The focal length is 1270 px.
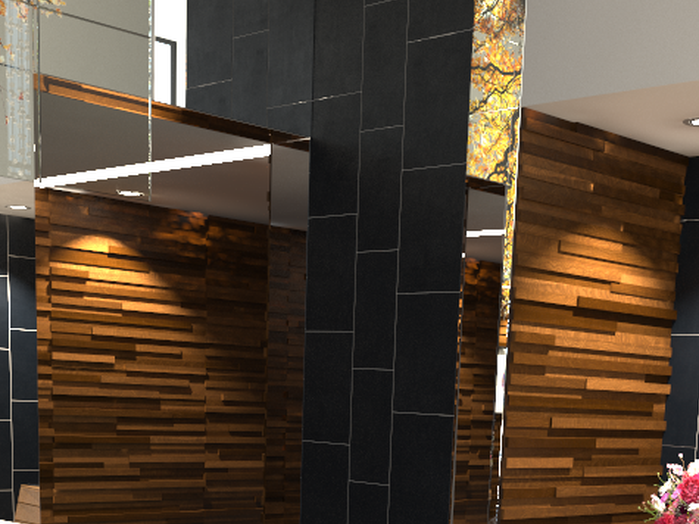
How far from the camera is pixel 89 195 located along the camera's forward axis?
939 centimetres

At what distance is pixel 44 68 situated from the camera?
484cm

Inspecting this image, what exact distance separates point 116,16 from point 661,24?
2071 mm

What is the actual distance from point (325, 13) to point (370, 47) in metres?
0.38

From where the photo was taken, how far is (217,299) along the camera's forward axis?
33.1 ft

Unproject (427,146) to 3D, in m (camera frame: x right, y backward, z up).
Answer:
(0.37, -6.28, 0.50)

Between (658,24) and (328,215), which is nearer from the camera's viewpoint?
(658,24)

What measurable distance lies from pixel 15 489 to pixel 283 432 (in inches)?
65.9

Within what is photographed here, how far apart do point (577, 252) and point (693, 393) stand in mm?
1055

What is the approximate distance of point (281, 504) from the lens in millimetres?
6832

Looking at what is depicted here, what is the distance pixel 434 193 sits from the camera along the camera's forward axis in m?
6.22

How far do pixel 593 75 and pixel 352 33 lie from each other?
4.95 feet

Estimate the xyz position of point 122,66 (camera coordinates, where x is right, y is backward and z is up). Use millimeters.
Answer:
(-804, -5051, 653)

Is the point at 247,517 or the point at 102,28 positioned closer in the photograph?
the point at 102,28

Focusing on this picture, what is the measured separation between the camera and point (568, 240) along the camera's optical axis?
6.09 m

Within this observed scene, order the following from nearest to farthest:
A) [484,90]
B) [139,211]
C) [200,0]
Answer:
[484,90] → [200,0] → [139,211]

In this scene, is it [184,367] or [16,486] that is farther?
[184,367]

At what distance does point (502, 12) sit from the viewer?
6025mm

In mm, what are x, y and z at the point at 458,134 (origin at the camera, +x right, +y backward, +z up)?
(496, -6147, 544)

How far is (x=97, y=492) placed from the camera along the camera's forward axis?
9.25 meters

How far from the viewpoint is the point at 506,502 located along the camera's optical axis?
576 centimetres

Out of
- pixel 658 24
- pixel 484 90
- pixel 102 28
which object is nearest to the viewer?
pixel 102 28

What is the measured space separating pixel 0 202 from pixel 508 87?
87.0 inches
